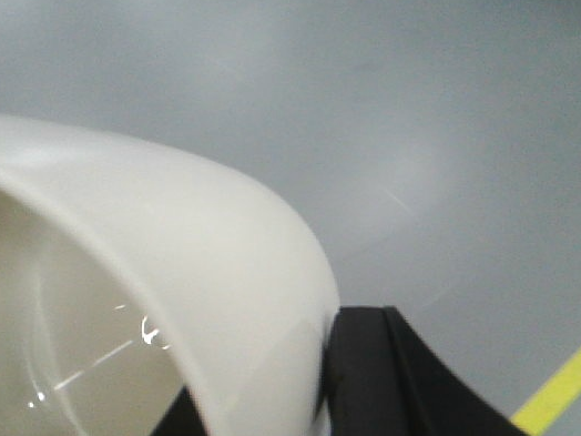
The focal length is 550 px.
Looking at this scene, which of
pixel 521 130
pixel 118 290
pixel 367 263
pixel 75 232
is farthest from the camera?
pixel 521 130

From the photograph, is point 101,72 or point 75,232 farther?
point 101,72

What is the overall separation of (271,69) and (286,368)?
1768 mm

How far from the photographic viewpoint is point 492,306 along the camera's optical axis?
1.221 metres

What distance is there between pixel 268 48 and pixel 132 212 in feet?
6.109

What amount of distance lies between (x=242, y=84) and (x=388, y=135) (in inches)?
19.98

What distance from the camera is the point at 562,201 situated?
140.3 centimetres

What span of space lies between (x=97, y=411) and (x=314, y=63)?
1.724 m

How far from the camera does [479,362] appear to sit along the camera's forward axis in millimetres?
1142

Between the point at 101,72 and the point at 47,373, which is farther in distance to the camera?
the point at 101,72

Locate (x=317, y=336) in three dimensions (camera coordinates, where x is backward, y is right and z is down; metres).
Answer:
(-0.113, 0.006, 0.024)

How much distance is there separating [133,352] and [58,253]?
0.039m

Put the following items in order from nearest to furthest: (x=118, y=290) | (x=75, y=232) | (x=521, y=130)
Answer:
(x=75, y=232) → (x=118, y=290) → (x=521, y=130)

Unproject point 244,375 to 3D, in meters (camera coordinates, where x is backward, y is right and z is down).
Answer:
(-0.088, -0.007, 0.025)

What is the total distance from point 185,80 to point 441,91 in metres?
0.815

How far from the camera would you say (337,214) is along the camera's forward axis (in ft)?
4.585

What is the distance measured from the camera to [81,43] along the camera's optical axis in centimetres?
190.5

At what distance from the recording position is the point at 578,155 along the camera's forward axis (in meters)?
1.501

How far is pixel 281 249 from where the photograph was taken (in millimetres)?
122

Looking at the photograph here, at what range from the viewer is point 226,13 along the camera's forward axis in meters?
2.005

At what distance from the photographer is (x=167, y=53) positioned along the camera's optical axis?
6.097 ft

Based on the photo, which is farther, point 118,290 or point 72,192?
point 118,290

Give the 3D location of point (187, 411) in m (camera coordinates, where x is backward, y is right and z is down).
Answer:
(-0.086, -0.016, 0.030)
